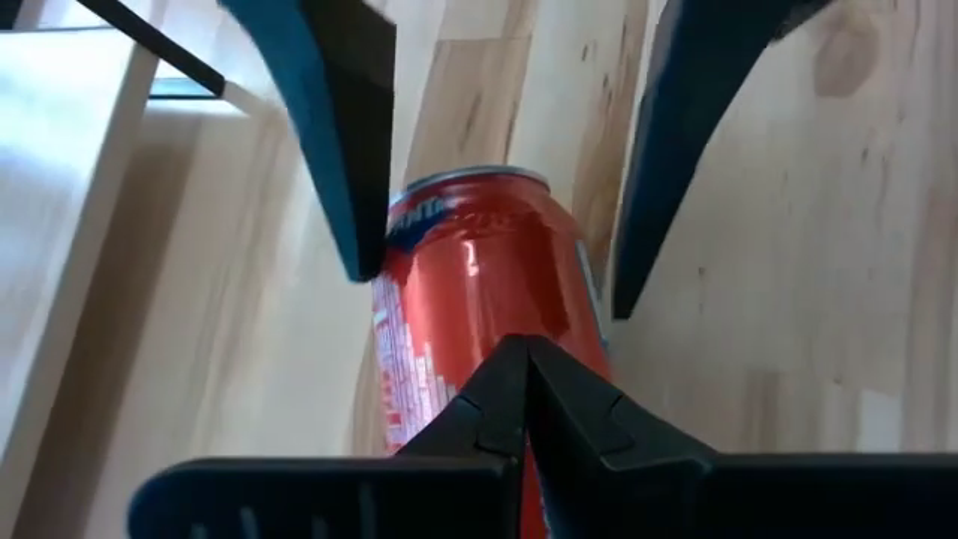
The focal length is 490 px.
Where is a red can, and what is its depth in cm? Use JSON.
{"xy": [484, 279], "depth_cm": 11.9}
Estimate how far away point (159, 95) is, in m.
0.259
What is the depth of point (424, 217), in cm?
12.8
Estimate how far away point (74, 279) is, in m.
0.198
